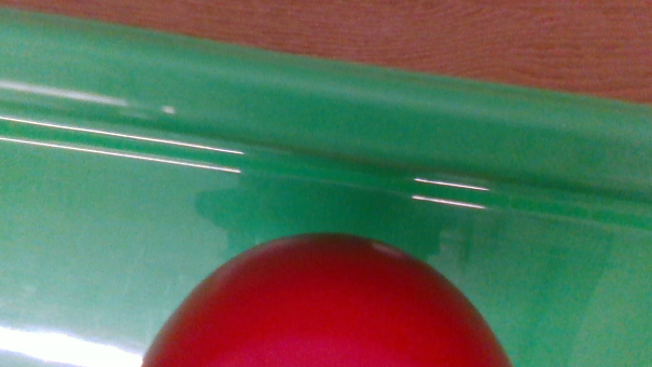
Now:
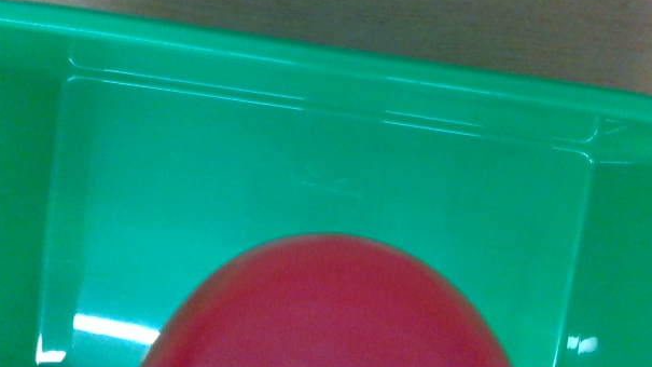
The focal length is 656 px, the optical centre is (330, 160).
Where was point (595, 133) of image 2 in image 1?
out of view
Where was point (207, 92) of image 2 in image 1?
[84, 142]
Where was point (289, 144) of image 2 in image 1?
[246, 241]
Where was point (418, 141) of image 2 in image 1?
[498, 237]
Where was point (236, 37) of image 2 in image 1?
[10, 30]
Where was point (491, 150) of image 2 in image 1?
[641, 255]
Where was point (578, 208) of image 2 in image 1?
out of view
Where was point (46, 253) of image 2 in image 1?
out of view
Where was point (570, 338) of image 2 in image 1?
out of view
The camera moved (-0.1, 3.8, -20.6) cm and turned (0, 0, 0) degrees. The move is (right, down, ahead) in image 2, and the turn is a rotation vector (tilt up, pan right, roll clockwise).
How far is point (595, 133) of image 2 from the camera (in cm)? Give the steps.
Same point in image 1: out of view, so can't triangulate
Estimated depth ≈ 40.7 cm
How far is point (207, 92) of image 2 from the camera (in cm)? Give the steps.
Same point in image 1: (84, 142)
Lens distortion: small
With the camera's turn undone = (84, 142) rotated by (0, 0, 0) degrees = (84, 142)
Shift in x = 84 - 207 = -123 px
Pixels from centre = 84 - 330 = -246 px
Depth = (focal length * move right - pixels from centre * move ahead) / shift = (656 * (-0.1) - (-246) * (-20.6)) / (-123) = (-65.6 - 5067.6) / (-123) = -5133.2 / (-123) = 41.7 cm
